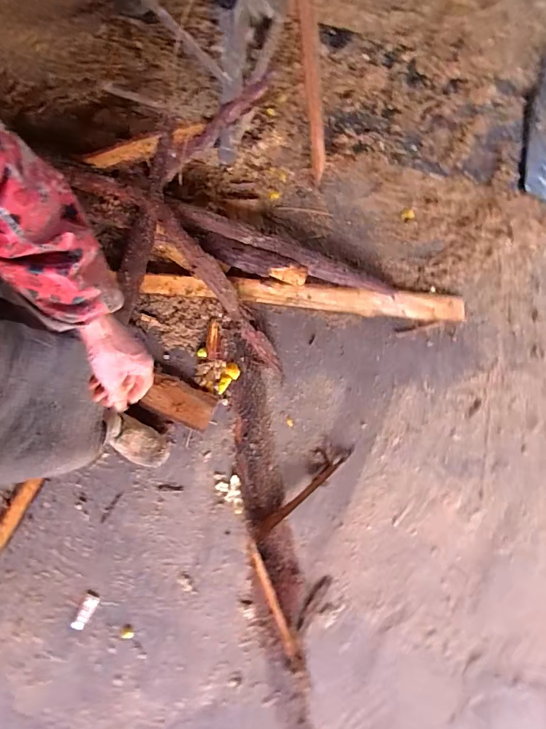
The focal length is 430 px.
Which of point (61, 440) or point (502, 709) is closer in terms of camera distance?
point (61, 440)

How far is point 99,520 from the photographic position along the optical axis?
1201mm

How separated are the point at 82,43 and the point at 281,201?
37.73 inches

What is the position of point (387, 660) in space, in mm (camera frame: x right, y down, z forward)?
(300, 780, 1265)

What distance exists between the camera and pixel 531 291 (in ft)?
4.882

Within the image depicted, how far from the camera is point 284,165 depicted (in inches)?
55.39

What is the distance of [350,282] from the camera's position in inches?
53.25

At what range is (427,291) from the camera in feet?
4.602

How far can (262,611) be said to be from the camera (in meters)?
1.239

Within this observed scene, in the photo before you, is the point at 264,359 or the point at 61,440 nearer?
the point at 61,440

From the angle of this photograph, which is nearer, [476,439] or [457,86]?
[476,439]

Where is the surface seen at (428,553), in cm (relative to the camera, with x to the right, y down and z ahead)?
(44.2, 52.6, 133.0)

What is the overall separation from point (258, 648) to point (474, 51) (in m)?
2.182

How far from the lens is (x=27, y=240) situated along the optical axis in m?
0.368

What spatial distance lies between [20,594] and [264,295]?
1.044 metres

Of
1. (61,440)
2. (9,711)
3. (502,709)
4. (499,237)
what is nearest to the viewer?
(61,440)

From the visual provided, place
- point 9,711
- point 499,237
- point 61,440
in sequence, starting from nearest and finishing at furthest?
point 61,440 → point 9,711 → point 499,237

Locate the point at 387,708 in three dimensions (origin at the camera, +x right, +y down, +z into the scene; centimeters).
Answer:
(29.0, 88.4, 124.5)

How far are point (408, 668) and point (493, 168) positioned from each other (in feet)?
5.395

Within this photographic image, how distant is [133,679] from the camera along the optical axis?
1156mm

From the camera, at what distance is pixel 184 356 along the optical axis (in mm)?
1290

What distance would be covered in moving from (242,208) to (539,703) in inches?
63.29

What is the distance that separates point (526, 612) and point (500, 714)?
0.859ft
